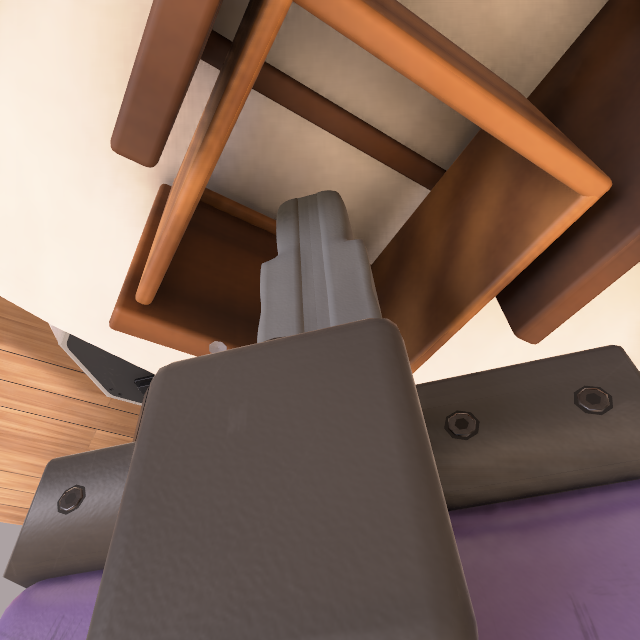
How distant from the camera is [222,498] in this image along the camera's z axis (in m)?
0.045

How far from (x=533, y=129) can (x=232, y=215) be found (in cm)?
12.3

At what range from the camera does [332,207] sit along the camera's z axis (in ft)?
0.448

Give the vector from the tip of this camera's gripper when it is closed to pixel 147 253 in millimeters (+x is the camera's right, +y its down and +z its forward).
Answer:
(-56, 6, 3)

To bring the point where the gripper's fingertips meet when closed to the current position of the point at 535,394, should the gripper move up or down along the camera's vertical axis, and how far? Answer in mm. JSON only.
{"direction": "down", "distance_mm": 39}

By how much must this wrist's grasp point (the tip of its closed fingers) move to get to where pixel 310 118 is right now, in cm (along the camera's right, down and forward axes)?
(-0.3, -4.6, 2.3)

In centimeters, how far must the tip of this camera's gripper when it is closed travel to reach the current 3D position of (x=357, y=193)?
5.7

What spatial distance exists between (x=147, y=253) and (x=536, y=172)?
0.124 meters

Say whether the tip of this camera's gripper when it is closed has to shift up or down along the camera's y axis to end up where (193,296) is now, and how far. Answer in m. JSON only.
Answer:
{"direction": "down", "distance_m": 0.021}

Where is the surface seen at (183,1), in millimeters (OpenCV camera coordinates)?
(-23, -55, 83)

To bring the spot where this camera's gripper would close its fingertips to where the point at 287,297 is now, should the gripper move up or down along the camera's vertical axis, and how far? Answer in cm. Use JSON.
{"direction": "down", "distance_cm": 2.3}

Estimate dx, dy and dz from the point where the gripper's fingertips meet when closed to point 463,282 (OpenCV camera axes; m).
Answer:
(0.047, 0.016, 0.001)

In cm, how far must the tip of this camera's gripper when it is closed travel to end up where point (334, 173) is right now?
5.3

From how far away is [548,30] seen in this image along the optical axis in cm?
16.6

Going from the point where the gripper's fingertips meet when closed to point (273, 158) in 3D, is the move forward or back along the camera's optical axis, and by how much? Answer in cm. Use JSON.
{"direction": "forward", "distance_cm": 3.6}

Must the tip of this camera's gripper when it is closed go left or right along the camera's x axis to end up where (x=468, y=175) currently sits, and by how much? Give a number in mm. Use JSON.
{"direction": "right", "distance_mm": 55}

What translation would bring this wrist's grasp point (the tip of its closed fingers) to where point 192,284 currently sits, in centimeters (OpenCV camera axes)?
(-4.2, 1.7, 0.4)

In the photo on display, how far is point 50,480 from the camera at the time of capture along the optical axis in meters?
0.080

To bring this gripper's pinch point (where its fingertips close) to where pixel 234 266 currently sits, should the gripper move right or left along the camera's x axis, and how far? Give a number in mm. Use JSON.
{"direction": "left", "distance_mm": 31}

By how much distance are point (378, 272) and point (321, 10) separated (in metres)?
0.127
